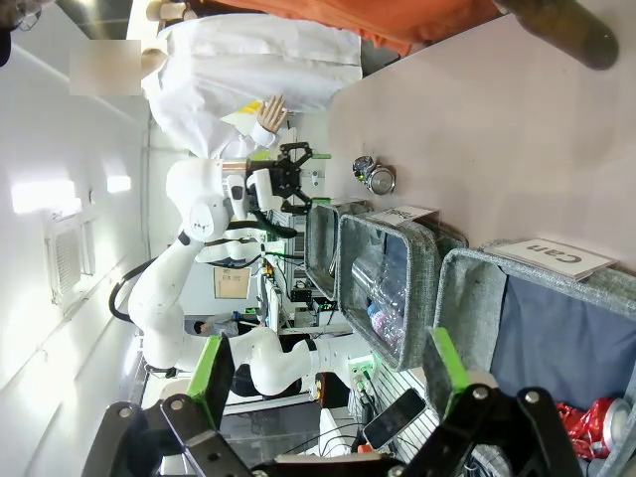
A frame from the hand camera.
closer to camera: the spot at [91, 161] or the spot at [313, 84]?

the spot at [313, 84]

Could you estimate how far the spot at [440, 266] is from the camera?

48.9 cm

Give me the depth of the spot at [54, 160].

221.7 cm

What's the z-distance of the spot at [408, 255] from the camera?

47.7 cm

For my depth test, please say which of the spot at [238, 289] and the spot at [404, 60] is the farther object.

the spot at [238, 289]

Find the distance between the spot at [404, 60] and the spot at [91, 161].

342.4 cm

